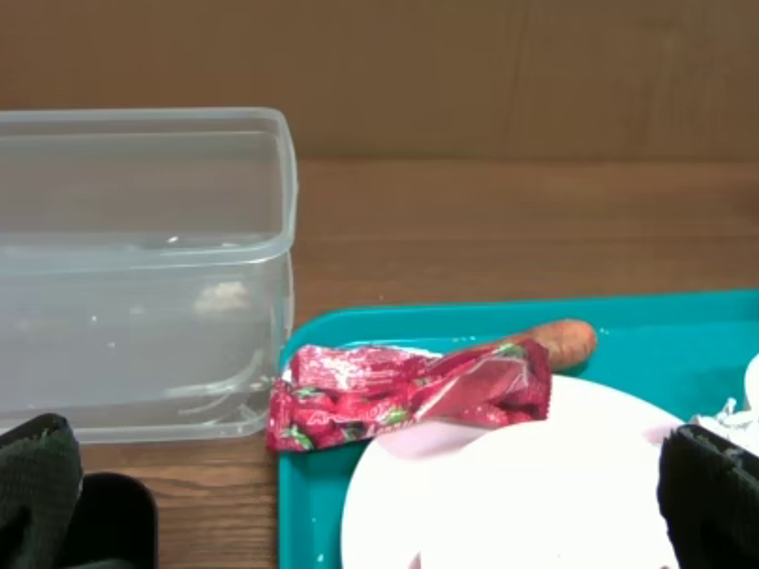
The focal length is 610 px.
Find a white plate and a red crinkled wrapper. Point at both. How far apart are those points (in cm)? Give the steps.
White plate: at (410, 455), depth ≈ 27.9 cm
Red crinkled wrapper: at (352, 393), depth ≈ 28.1 cm
Difference across the image ≈ 3.9 cm
Depth difference = 28.1 - 27.9 = 0.2 cm
Total distance = sqrt(difference across the image^2 + depth difference^2) = sqrt(3.9^2 + 0.2^2) = 3.9 cm
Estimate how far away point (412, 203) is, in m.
0.54
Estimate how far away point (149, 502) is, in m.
0.23
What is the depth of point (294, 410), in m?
0.27
